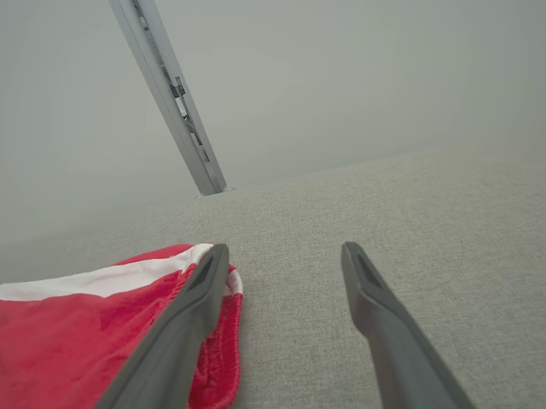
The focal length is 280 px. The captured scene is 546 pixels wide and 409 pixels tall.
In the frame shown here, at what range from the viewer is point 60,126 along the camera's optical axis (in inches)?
26.16

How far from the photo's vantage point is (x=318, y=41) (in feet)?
1.821

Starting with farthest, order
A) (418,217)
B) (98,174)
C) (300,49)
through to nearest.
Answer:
(98,174) → (300,49) → (418,217)

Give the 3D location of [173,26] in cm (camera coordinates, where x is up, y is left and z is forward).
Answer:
(34.2, 19.1, 56.6)

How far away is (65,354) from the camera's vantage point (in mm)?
192

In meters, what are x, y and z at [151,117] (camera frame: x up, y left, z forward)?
(0.193, 0.270, 0.645)

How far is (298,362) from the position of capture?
16.2 centimetres

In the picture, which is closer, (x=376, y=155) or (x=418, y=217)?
(x=418, y=217)

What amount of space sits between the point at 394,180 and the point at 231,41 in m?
0.437

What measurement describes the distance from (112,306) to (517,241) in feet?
1.037

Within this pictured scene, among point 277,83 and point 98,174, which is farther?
point 98,174

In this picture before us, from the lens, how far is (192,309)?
7.6cm

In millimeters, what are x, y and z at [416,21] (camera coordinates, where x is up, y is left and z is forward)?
(336, -262, 522)

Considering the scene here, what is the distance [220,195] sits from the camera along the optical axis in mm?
410

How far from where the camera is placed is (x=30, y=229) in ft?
2.704

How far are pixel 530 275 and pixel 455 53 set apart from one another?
0.529 metres

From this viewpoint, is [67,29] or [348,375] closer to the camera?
[348,375]

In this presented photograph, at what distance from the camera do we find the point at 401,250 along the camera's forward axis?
0.726ft

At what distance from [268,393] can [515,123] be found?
74.1cm

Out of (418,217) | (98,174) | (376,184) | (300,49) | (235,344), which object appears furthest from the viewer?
(98,174)

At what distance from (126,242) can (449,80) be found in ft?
2.124

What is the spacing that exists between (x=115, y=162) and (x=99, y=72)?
0.197 metres

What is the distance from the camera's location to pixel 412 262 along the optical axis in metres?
0.208
